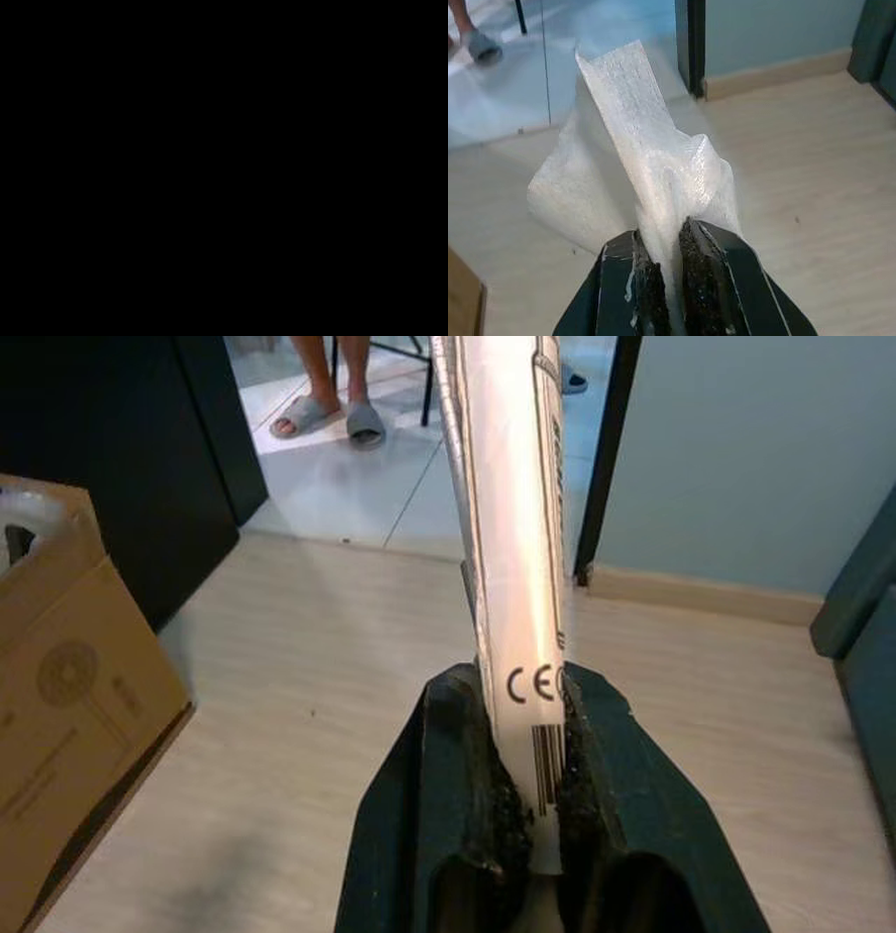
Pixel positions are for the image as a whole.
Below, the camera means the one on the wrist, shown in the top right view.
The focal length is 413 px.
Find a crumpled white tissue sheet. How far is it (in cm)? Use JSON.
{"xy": [623, 150], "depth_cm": 9.8}
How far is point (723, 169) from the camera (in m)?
0.115
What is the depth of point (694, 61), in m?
1.080
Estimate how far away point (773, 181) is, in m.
0.923
